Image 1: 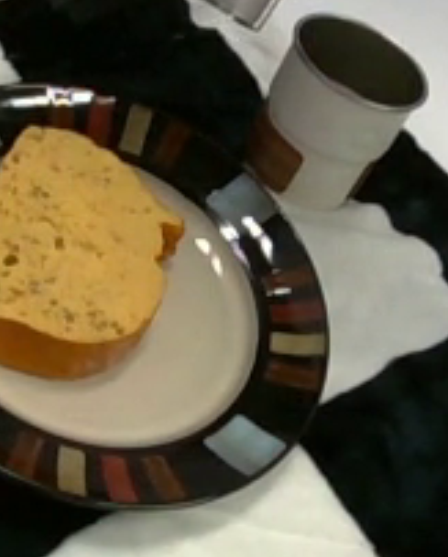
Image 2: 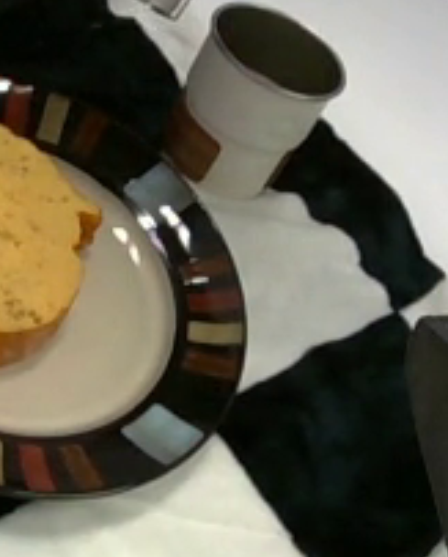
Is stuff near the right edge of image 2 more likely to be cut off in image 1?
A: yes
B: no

A

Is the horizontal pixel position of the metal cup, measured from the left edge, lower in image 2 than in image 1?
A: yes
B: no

A

